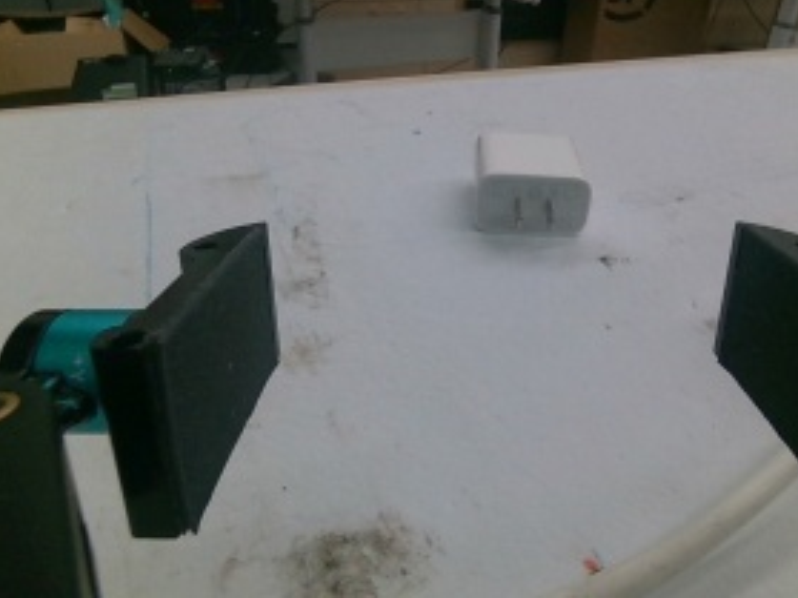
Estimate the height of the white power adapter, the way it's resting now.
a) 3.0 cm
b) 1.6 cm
a) 3.0 cm
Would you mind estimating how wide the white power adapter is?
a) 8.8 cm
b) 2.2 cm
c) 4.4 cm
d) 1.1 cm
c) 4.4 cm
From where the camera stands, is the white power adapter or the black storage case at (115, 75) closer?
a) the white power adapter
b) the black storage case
a) the white power adapter
